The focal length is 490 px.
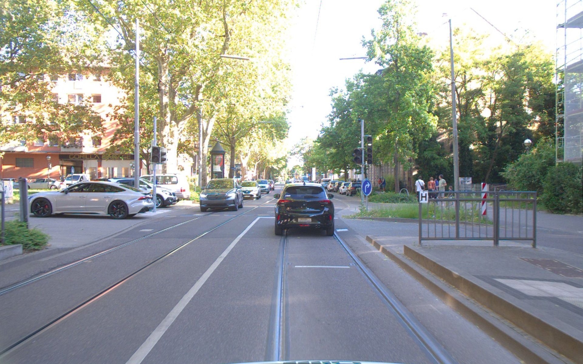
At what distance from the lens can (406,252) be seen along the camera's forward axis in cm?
933

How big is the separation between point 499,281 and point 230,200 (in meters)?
19.5

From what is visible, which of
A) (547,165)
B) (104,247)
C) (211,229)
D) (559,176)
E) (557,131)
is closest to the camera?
(104,247)

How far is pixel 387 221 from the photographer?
58.0ft

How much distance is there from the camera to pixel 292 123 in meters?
74.3

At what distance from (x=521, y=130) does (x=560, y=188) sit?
2575 cm

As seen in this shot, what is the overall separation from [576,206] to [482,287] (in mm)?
17687

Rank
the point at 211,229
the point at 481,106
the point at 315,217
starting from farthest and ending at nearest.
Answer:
the point at 481,106, the point at 211,229, the point at 315,217

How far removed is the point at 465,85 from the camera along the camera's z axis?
44.5 meters

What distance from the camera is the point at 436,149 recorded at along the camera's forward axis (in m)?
43.6

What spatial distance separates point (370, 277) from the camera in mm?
7968

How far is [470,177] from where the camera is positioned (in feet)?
129

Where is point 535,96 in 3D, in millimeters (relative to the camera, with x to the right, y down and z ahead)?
(23425, -7717, 47940)

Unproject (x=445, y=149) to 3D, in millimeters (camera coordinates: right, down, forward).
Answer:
(16042, -3007, 52555)

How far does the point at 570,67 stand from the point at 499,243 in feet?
52.2

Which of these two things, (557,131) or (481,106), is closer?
(557,131)

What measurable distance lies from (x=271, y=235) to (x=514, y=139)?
125ft

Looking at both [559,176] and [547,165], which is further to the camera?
[547,165]

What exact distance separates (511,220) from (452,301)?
13458mm

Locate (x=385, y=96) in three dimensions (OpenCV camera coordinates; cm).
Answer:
(672, -597, 3699)

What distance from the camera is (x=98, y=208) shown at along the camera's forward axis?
63.6 ft

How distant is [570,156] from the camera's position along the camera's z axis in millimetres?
22115

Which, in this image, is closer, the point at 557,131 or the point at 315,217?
the point at 315,217
